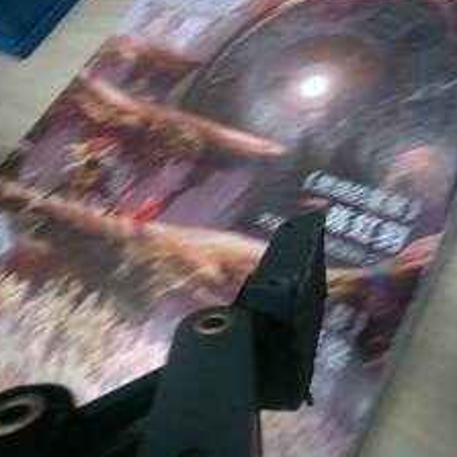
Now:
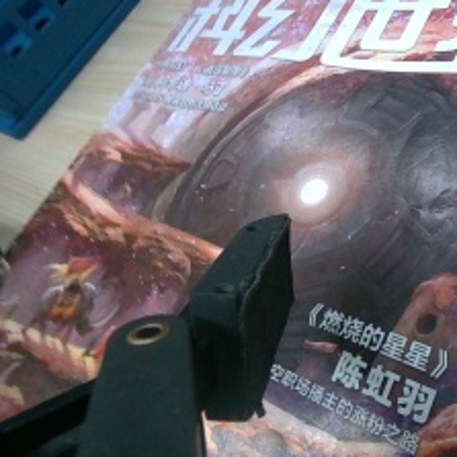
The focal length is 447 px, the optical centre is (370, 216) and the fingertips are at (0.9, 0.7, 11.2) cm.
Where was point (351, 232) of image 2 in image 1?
[346, 117]
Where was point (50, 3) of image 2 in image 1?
out of view
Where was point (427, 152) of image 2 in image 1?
[414, 55]
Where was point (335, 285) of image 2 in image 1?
[329, 158]
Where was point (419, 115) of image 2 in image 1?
[409, 26]
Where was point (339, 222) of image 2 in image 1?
[335, 109]
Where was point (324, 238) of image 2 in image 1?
[322, 122]
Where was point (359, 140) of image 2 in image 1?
[357, 45]
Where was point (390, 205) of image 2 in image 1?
[380, 97]
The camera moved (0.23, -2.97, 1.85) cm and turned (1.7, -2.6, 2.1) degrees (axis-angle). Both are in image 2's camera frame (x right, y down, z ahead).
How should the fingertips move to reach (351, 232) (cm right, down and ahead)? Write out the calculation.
In image 1: (346, 117)
Lens distortion: small
Without the rotation = (346, 117) rotated by (-1.7, 2.6, -2.1) degrees = (363, 132)
Shift in y = 132 − 232 = -100 px
Pixels from centre = 132 − 216 = -84 px
Depth = (focal length × move down − pixels from centre × move ahead) / shift = (447 × (-2.97) − (-84) × 1.85) / (-100) = (-1327.59 − (-155.4)) / (-100) = -1172.19 / (-100) = 11.7 cm
Right of the camera = (x − centre x) × depth / focal length = (351 − 370) × 11.7 / 447 = -0.5 cm
Down from the camera = (y − centre y) × depth / focal length = (232 − 216) × 11.7 / 447 = 0.4 cm
From the fingertips = (right, down, depth) − fingertips = (-0.5, 0.4, 11.7) − (0.9, 0.7, 11.2) = (-1.4, -0.3, 0.5) cm
If I closed now, would that point be between the fingertips? maybe
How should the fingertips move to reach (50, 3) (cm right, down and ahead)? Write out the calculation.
In image 1: out of view, so can't triangulate
Estimated depth ≈ 21.6 cm
Right of the camera ≈ -15.6 cm
Down from the camera ≈ -10.4 cm
From the fingertips = (right, down, depth) − fingertips = (-15.6, -10.4, 21.6) − (0.9, 0.7, 11.2) = (-16.5, -11.1, 10.4) cm
If I closed now, would that point be between the fingertips? no
